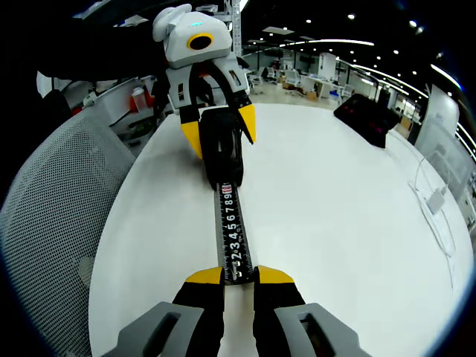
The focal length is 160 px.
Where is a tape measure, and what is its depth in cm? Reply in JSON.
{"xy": [236, 264], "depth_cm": 11.7}
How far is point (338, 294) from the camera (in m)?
0.10
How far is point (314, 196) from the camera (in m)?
0.18
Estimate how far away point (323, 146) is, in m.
0.27
